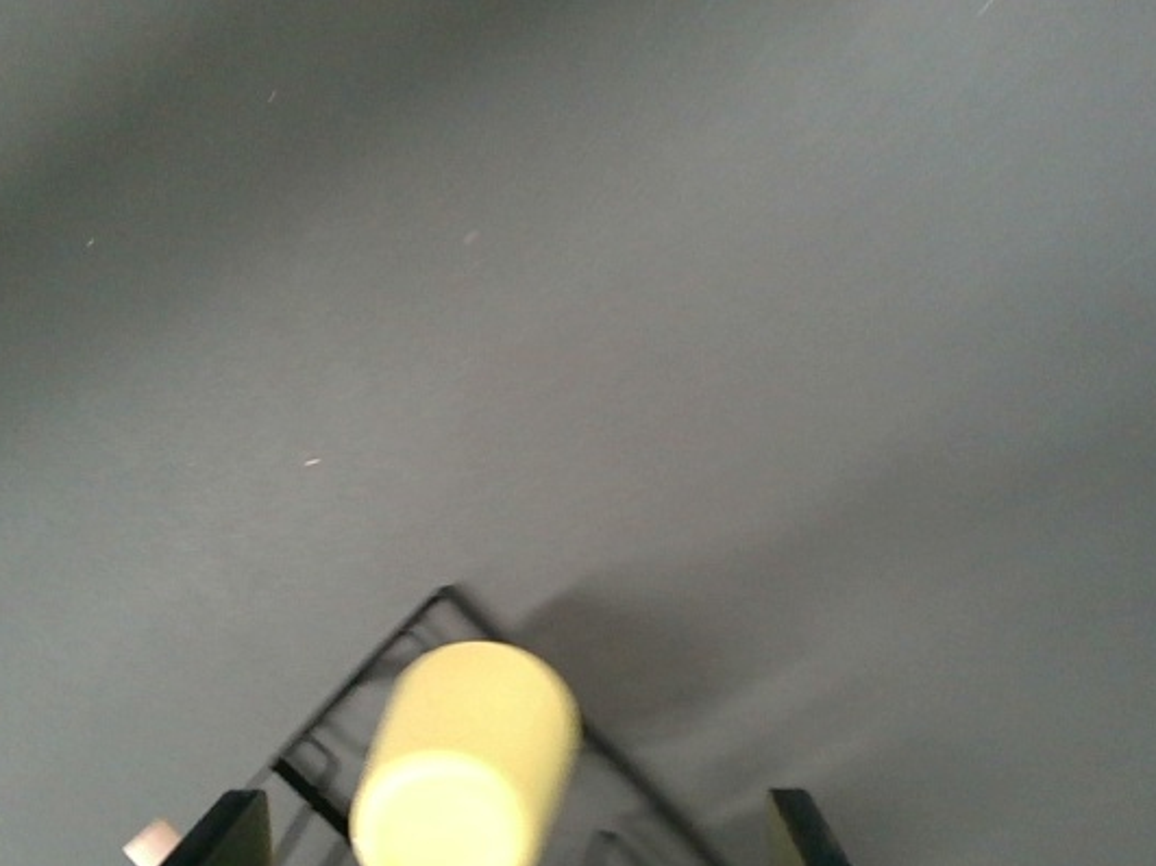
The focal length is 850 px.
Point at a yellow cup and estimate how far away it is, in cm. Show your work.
Location: (466, 780)
Endpoints: (373, 745), (555, 812)
Size in the image = √((555 - 373)² + (812 - 745)²) = 194 px
Actual size ≈ 6.4 cm
Distance from the camera = focal length · actual size / size in the image = 850 · 6.4 / 194 = 28.0 cm
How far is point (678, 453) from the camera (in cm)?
39.2
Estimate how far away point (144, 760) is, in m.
0.444
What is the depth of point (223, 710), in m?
0.435
